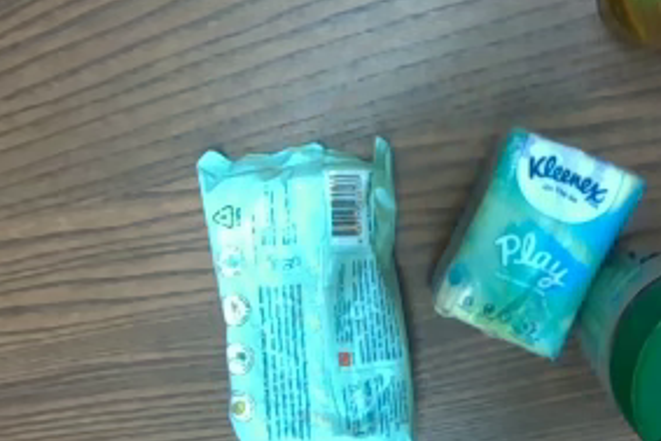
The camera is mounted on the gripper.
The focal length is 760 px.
If the tissue pack were pushed directly away from the centre of the photo, which way would it move in the image, left or right?
Answer:
right
Compared with the tissue pack, which side edge of the frame is the green packet at column 307, row 304 farther from, left or right?
Answer:
right
